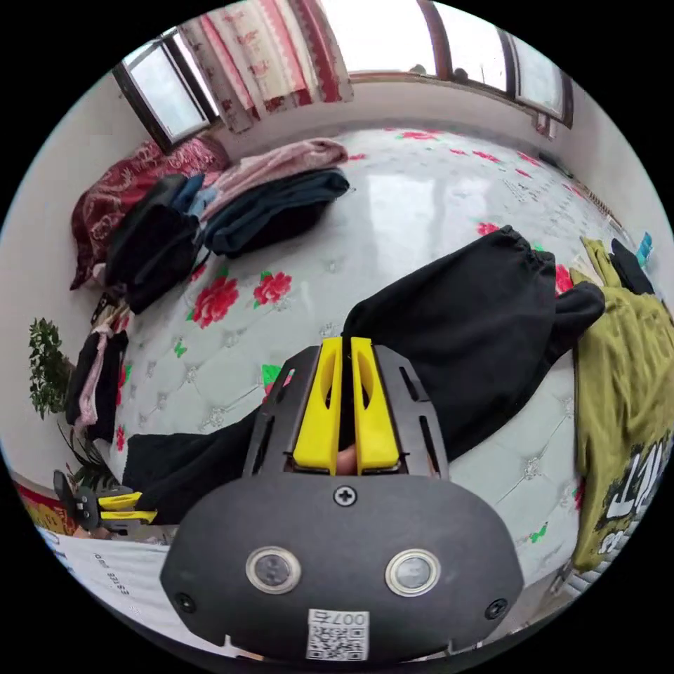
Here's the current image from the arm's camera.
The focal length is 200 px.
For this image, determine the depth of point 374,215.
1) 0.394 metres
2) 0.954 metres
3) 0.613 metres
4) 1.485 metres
1

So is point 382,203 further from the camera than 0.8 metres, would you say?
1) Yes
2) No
2

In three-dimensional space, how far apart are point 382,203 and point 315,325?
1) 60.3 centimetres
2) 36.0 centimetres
2

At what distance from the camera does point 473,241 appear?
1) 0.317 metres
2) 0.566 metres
1

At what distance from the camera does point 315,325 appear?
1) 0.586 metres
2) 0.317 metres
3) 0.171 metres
2

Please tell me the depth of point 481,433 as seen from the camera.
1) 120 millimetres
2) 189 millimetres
2

